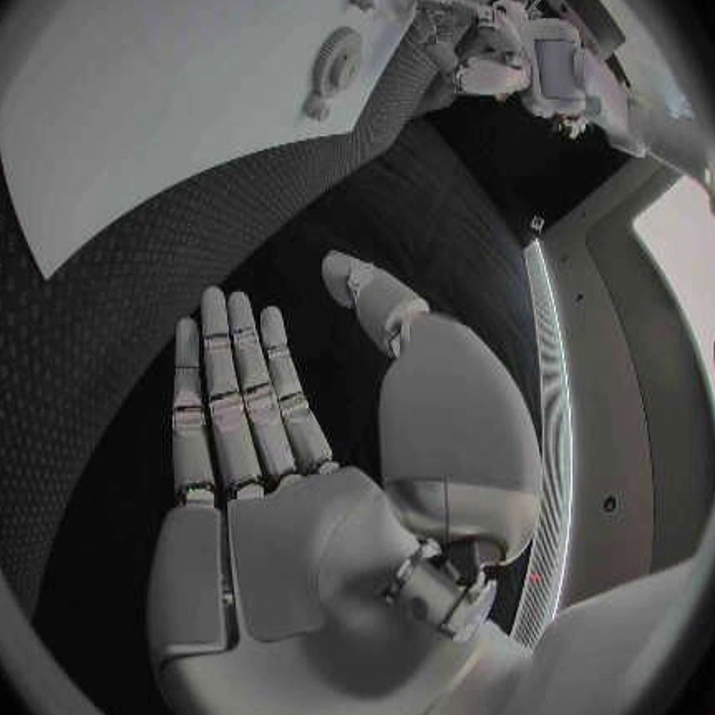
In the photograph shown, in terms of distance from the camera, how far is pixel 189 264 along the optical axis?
15.8 cm

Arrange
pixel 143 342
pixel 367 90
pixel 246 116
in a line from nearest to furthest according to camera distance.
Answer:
pixel 246 116, pixel 143 342, pixel 367 90

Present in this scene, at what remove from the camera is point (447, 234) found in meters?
1.44

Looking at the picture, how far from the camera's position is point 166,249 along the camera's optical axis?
120 millimetres

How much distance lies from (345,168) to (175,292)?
15.23 inches

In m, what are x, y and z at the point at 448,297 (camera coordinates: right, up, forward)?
(0.553, 0.282, 1.267)

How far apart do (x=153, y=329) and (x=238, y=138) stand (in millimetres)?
153

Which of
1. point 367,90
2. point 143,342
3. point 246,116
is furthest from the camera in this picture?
point 367,90

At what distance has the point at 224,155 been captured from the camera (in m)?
0.12

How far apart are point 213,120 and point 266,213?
0.16 m

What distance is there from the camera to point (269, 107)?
0.391 ft

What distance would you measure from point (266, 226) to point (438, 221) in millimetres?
1507

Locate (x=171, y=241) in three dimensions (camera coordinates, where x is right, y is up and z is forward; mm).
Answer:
(-138, 68, 121)

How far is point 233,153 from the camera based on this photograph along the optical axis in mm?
122

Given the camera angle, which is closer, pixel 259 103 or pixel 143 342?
pixel 259 103

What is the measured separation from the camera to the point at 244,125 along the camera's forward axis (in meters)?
0.11

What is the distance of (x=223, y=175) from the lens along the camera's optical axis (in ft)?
0.43

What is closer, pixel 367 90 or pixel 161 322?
pixel 161 322

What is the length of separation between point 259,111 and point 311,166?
162 mm

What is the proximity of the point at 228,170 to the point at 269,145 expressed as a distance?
4.7 centimetres

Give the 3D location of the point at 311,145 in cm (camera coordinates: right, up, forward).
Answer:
(-5.4, 20.8, 21.9)

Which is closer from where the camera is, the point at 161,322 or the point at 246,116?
the point at 246,116

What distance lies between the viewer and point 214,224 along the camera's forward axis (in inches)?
6.31
